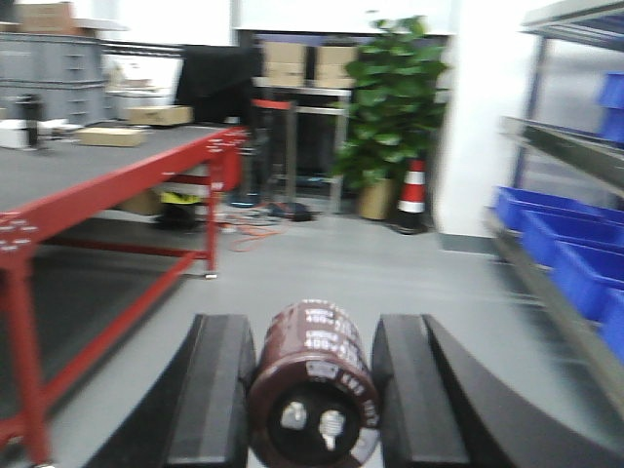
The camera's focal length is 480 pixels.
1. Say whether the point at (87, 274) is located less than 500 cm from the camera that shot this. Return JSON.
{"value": true}
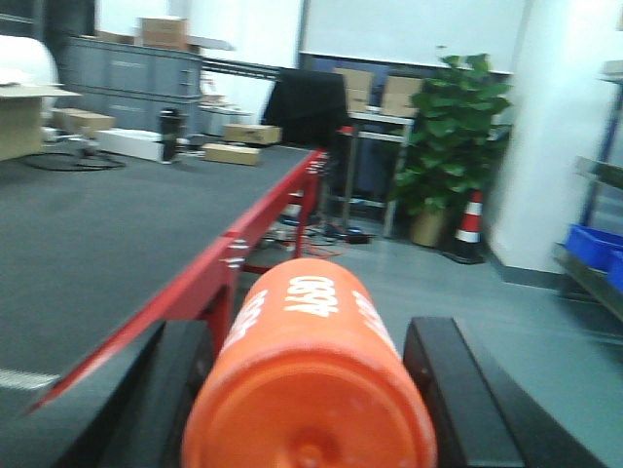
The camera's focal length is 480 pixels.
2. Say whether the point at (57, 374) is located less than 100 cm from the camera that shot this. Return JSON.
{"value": true}
